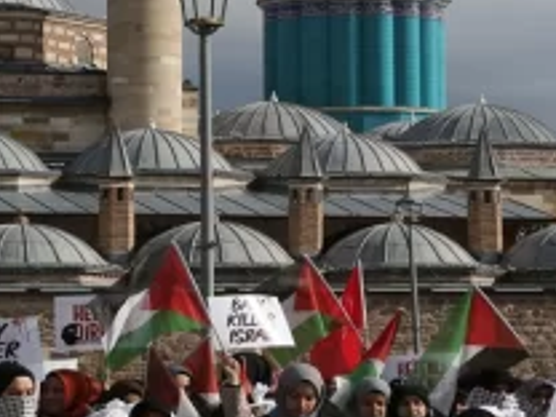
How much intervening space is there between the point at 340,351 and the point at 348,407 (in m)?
6.71

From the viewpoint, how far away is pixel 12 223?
170 ft

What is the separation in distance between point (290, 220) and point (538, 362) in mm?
5588

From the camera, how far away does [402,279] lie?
49.8 metres

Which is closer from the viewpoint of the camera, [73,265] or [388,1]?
[73,265]

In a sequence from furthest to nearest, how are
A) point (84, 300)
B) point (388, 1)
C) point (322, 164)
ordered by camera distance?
point (388, 1) → point (322, 164) → point (84, 300)

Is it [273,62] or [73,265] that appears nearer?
[73,265]

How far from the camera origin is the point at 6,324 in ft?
53.2

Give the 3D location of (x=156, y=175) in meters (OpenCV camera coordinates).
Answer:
(-2.08, -0.57, 54.86)

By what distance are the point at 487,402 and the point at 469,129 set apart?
48.1 m

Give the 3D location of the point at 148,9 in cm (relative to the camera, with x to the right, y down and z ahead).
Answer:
(-212, -325, 5226)

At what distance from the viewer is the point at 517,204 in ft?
196

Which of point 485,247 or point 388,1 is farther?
point 388,1

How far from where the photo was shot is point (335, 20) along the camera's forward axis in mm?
68883

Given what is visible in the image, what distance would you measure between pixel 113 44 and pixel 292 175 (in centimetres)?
378

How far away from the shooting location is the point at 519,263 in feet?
172

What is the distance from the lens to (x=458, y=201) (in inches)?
2289

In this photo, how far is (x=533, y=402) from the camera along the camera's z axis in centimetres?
1679

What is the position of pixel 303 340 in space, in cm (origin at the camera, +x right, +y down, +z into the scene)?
(17, 86, 2087)

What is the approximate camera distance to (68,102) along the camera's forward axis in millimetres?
59353

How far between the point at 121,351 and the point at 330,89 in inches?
2012

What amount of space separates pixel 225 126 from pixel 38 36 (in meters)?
4.15

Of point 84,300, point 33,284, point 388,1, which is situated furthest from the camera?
point 388,1
